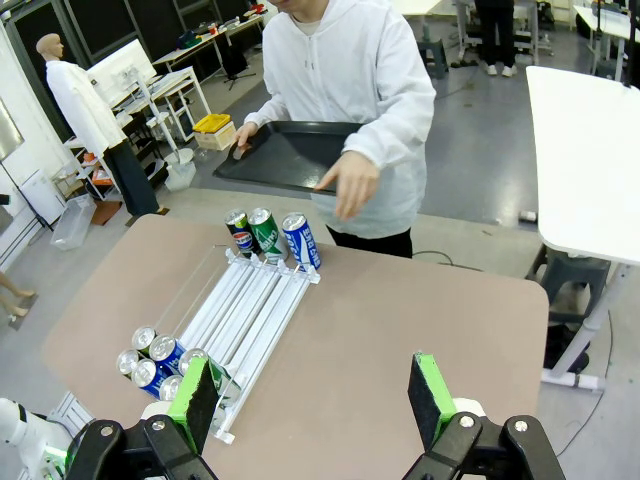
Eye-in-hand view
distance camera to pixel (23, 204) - 3.034 meters
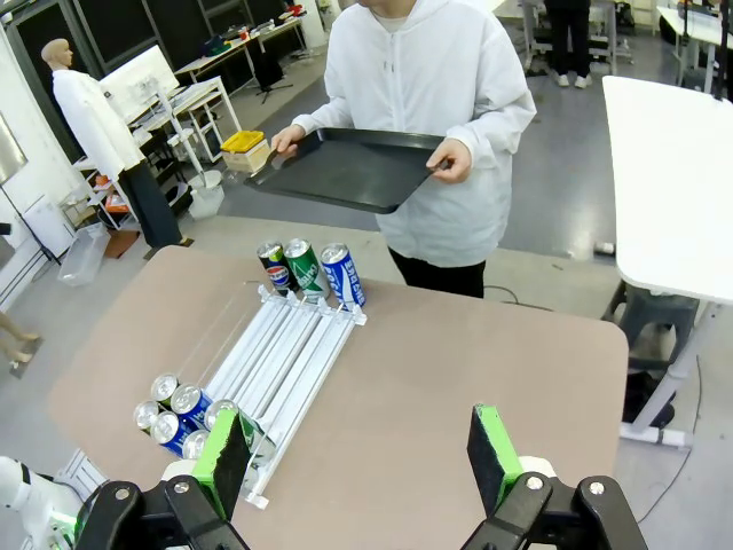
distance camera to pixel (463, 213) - 0.862 meters
